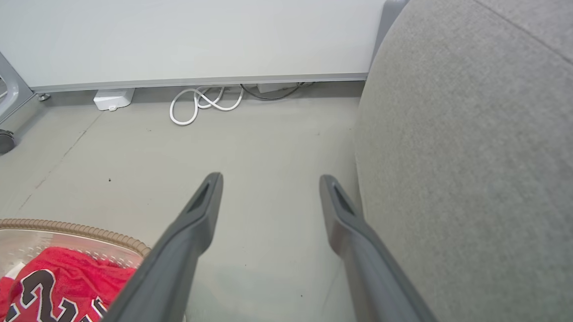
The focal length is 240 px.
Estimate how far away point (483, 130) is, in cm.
12.3
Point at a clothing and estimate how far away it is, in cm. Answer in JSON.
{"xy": [56, 289], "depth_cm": 27.6}
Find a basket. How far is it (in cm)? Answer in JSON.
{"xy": [56, 225], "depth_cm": 26.7}
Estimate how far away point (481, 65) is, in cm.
13.6
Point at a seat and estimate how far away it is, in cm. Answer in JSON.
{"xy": [478, 166], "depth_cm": 12.0}
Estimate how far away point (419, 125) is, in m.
0.176
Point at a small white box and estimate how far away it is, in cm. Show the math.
Pixel: (113, 98)
Edges: (93, 100), (131, 99)
Span in pixels = √((131 - 93)² + (100 - 99)²) = 38 px
Actual span ≈ 10.2 cm
Depth = focal length × actual span / span in pixels = 240 × 10.2 / 38 = 64.4 cm
